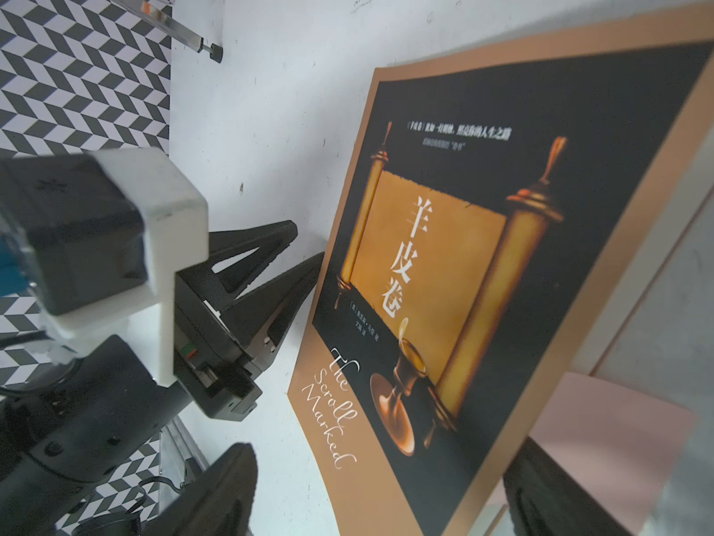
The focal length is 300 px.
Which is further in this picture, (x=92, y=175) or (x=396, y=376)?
(x=396, y=376)

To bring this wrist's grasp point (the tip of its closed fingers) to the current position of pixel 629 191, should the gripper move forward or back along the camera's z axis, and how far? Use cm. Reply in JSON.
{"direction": "back", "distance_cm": 1.9}

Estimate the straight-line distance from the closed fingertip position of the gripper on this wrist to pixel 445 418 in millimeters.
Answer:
40

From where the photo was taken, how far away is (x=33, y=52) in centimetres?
41.6

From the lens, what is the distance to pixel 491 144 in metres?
0.106

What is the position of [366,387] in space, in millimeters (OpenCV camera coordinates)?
(4, 56, 149)

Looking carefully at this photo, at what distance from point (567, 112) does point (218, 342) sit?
0.516 ft

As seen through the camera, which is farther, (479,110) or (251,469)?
(479,110)

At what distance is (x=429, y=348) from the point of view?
0.120 meters

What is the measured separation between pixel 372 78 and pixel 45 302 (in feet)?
0.556

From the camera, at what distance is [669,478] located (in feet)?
0.302

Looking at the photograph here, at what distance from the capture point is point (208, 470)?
0.074m

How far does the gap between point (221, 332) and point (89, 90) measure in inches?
22.16

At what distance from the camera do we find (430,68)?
5.36 inches

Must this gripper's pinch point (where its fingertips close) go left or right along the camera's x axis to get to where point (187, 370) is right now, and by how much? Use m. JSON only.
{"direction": "left", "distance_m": 0.075}

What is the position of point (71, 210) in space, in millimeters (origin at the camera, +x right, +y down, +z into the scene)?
(-75, -14, 75)

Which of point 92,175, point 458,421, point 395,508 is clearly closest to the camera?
point 92,175

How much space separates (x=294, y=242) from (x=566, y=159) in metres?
0.182

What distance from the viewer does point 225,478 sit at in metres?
0.073

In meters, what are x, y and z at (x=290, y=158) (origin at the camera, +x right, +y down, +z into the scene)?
(-0.053, -0.081, 0.239)

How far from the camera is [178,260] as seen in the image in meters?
0.101

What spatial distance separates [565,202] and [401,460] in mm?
110

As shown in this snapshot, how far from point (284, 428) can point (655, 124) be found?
10.32 inches

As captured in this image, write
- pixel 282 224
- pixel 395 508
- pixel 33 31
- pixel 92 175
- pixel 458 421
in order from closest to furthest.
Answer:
pixel 92 175, pixel 458 421, pixel 395 508, pixel 282 224, pixel 33 31

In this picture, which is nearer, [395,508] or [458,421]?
[458,421]

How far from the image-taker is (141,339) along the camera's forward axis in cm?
12.0

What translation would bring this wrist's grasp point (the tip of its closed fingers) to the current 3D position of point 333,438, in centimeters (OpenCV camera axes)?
(-1.0, 3.8, 7.5)
